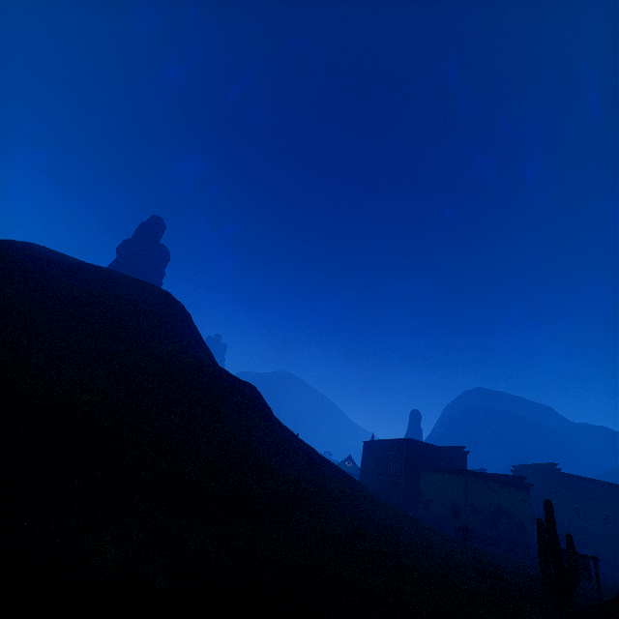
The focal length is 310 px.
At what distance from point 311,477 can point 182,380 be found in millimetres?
14374

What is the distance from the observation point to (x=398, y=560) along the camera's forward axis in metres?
15.6

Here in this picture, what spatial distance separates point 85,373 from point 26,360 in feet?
10.7

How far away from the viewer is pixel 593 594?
2044 cm

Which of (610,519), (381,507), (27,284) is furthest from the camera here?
(610,519)

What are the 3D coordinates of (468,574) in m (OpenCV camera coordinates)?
(8.58, 14.31, 16.69)

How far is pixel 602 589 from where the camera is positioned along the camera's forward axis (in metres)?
23.2

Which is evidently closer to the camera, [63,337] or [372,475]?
[63,337]

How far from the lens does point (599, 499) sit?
47.4 metres

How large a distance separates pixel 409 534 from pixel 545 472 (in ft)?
132

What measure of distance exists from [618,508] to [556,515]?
8.55 meters

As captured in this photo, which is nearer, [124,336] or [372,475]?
[124,336]

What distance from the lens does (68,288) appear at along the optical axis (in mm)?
29562

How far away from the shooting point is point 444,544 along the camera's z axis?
27.5m

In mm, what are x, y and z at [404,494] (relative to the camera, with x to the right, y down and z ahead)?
(14833, 28837, 48188)

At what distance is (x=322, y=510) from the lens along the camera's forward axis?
21281mm

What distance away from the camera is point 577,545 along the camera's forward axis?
44906 mm

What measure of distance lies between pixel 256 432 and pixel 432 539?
18763 millimetres

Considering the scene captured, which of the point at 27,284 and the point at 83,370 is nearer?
the point at 83,370

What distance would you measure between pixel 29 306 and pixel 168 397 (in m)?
12.4

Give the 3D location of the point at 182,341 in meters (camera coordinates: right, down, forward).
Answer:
(-15.95, 4.06, 38.81)

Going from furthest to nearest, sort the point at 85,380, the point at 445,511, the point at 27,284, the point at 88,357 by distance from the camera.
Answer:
the point at 445,511 > the point at 27,284 > the point at 88,357 > the point at 85,380

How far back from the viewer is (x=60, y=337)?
22.0 metres
